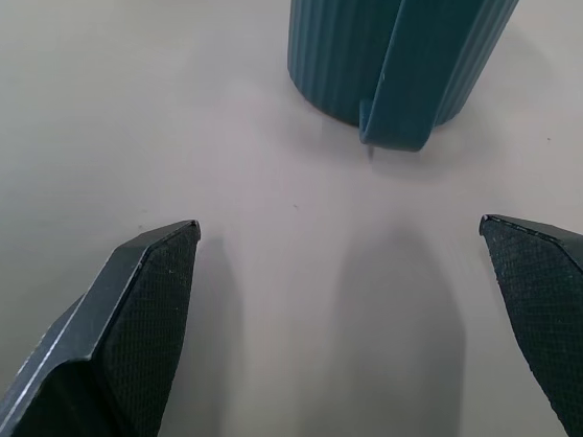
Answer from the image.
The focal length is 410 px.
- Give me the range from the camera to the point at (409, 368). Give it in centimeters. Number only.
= 9.6
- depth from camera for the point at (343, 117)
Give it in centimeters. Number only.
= 15.1
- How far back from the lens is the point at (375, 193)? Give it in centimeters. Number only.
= 13.0
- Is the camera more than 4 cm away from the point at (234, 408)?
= Yes.
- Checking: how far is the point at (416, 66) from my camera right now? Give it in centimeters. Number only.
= 10.5
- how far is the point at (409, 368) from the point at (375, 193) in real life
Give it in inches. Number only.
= 2.1
